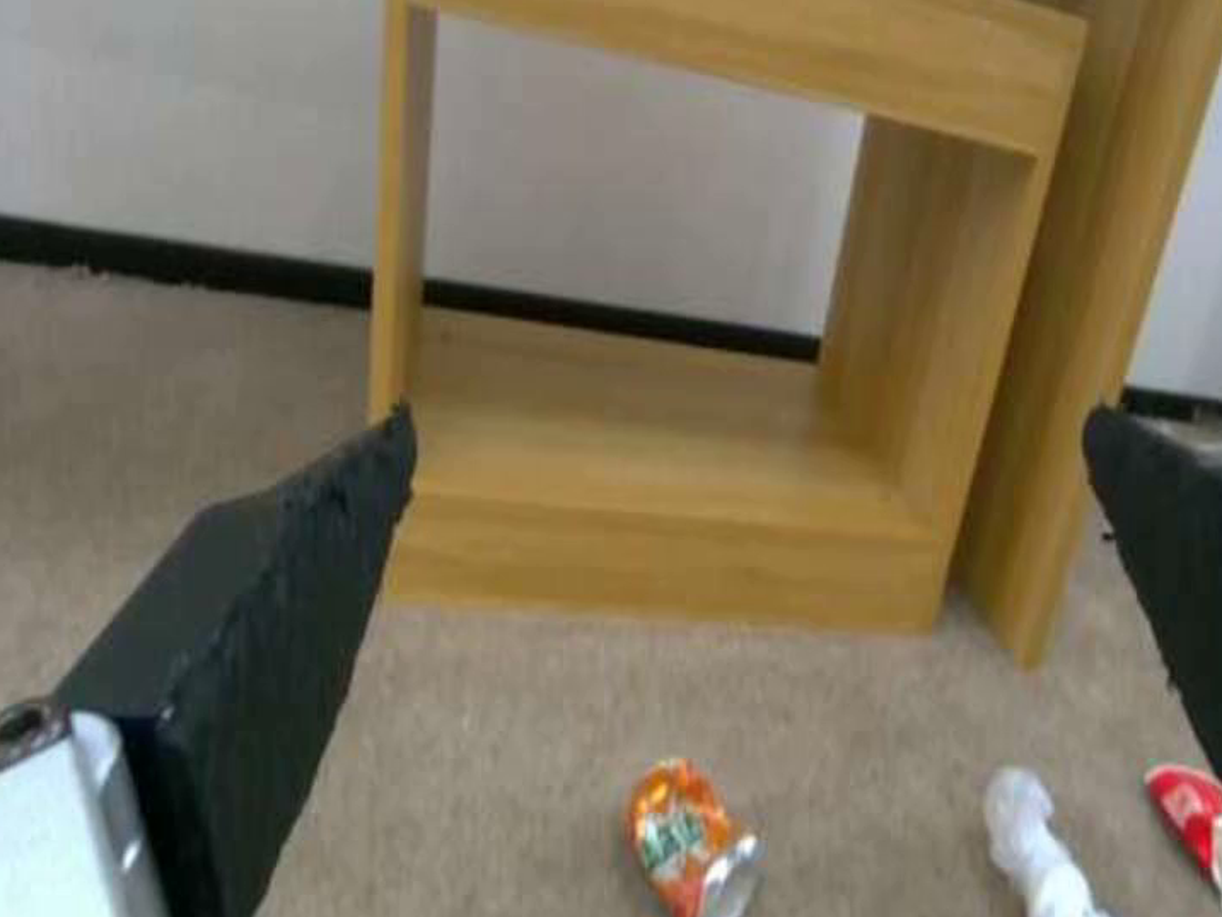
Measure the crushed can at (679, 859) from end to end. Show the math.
True size ≈ 7.7 cm
Endpoints: (649, 886), (731, 816)
Size in pixels = √((731 − 649)² + (886 − 816)²) = 108 px
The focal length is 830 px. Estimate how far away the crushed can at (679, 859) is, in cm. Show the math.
Distance = focal length × true size / size in pixels = 830 × 7.7 / 108 = 59.2 cm
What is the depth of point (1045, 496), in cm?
84.2
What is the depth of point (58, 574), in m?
0.69
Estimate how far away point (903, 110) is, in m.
0.71
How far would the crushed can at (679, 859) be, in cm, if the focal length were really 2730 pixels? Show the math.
Distance = focal length × true size / size in pixels = 2730 × 7.7 / 108 = 194.6 cm
